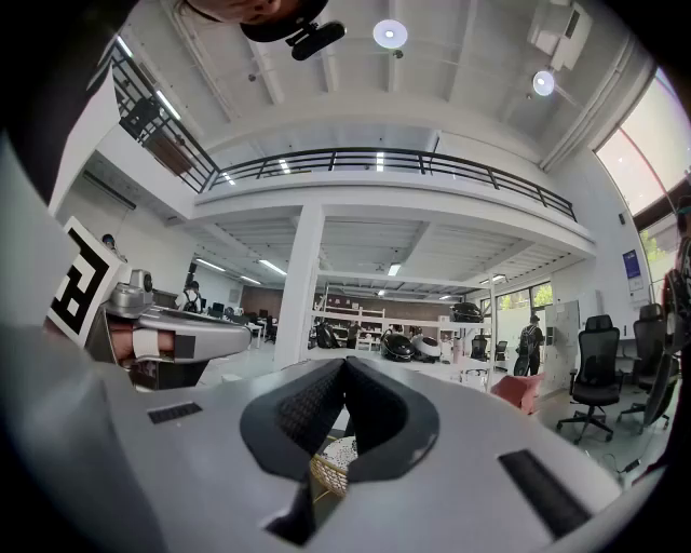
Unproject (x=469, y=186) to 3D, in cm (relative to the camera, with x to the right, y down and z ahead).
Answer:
(142.2, -104.3, 148.2)

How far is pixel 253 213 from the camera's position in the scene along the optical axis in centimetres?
204.1

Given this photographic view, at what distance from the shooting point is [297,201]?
71.66 inches

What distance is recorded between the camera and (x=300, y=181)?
1810 millimetres

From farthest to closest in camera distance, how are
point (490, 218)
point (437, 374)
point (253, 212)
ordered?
point (253, 212) → point (490, 218) → point (437, 374)

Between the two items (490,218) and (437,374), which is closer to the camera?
(437,374)

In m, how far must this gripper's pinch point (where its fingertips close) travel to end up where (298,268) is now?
1.55

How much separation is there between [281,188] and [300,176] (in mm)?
303

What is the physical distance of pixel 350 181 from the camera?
170.8cm

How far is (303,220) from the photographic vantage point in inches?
67.83

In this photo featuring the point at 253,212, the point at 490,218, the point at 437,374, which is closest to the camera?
the point at 437,374

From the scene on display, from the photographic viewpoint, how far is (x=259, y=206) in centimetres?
191.4

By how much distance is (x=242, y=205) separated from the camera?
1988mm

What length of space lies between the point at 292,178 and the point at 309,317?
5.617ft

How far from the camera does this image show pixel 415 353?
1.46 meters

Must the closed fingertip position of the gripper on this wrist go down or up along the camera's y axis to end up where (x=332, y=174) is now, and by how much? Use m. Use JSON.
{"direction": "up", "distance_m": 1.276}

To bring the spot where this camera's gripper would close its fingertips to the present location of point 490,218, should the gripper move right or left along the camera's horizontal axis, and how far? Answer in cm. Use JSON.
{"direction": "right", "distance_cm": 163.4}

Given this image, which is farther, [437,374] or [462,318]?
[462,318]

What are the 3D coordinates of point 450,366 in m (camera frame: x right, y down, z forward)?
(0.940, 0.815, 1.209)

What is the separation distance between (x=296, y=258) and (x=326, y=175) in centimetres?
108.2

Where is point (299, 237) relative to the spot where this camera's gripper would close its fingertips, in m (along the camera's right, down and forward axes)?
(-0.491, -0.471, 1.569)

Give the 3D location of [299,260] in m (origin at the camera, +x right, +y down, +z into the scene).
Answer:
(-0.470, -0.155, 1.601)

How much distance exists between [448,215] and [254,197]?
8.201 feet

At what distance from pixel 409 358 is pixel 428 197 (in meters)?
1.69

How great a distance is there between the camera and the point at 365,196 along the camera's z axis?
1700 millimetres

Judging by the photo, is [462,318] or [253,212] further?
[253,212]

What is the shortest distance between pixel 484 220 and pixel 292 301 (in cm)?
226.3
